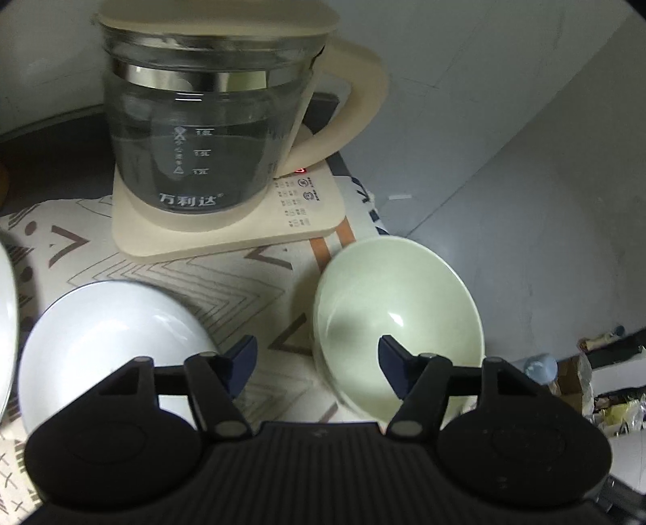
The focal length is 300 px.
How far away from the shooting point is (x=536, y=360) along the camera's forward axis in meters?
0.460

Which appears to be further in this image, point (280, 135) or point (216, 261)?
point (216, 261)

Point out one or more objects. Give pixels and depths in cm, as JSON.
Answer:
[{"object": "kettle", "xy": [210, 121], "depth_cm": 14.0}]

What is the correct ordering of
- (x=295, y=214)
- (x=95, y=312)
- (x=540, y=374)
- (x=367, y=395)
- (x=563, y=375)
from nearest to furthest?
(x=95, y=312)
(x=367, y=395)
(x=295, y=214)
(x=540, y=374)
(x=563, y=375)

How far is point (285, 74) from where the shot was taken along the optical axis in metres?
0.141

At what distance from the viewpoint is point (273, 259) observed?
0.273 m

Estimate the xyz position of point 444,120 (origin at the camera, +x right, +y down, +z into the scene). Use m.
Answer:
(0.240, -0.278, 0.486)

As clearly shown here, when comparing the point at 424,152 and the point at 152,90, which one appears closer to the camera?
the point at 152,90

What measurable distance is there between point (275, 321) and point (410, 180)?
0.551 m

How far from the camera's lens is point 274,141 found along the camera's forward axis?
0.191 m

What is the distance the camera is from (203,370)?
0.084 m

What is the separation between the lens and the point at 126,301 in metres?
0.190

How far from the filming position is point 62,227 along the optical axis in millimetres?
201

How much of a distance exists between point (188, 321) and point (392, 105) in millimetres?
421

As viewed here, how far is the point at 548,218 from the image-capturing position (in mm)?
578

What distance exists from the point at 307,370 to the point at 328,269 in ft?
0.308

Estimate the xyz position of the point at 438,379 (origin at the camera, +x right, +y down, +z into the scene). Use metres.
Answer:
(0.036, 0.034, 0.081)

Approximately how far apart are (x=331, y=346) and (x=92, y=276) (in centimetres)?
21.7
